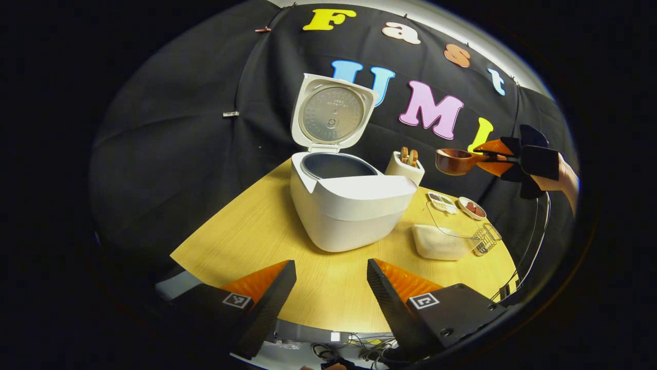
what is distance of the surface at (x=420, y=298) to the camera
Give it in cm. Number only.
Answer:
6.4
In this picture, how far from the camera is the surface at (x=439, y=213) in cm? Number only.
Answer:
55.7
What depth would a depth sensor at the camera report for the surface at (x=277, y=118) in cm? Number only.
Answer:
77.2
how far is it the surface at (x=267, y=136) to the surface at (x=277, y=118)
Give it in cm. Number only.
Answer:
12.6
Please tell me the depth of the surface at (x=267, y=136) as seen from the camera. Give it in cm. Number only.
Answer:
81.3
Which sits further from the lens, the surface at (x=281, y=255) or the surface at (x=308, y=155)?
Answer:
surface at (x=308, y=155)
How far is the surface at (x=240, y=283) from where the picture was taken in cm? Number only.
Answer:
8.8
